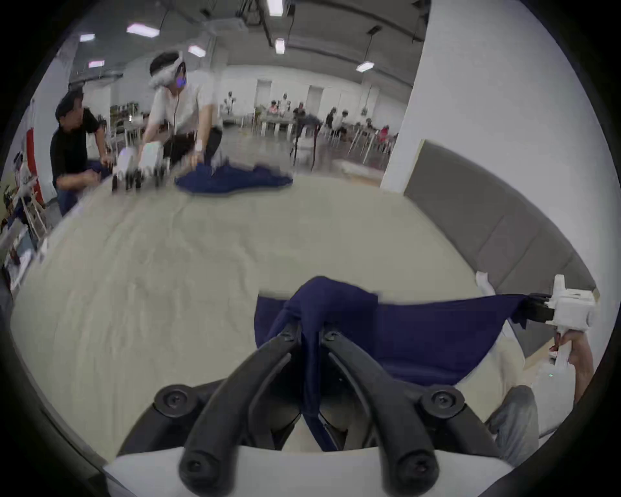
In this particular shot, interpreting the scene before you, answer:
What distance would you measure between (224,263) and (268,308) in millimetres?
152

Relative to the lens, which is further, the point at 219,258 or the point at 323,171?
the point at 323,171

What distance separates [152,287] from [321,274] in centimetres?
38.4

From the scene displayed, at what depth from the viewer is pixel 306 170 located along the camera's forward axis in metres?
2.622

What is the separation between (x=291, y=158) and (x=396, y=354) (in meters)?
3.304

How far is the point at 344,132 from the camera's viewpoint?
5736 millimetres

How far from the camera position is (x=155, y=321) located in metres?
0.246

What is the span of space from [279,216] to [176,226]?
32.0 centimetres

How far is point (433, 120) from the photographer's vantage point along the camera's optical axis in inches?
31.86

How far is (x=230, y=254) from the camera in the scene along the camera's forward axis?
1.344 feet

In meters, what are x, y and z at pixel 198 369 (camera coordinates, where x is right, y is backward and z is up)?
(-0.180, -0.218, -0.193)

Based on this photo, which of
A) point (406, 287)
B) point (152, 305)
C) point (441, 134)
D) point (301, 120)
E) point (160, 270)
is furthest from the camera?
point (301, 120)

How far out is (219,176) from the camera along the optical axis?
634 mm

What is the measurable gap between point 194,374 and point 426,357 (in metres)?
0.410

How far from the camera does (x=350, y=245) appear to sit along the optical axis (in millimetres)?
532

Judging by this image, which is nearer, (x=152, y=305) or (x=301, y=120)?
(x=152, y=305)

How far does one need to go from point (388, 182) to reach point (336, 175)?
1.436m

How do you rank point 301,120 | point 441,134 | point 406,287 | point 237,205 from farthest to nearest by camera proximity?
point 301,120 > point 441,134 > point 237,205 > point 406,287

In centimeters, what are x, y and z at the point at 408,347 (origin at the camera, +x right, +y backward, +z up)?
(18.3, -28.4, -18.5)

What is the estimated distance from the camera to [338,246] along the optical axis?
0.516 meters

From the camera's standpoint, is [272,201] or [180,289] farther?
[272,201]

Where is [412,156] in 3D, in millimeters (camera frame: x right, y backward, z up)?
(713, -1058, 648)

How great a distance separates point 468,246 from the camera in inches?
23.61
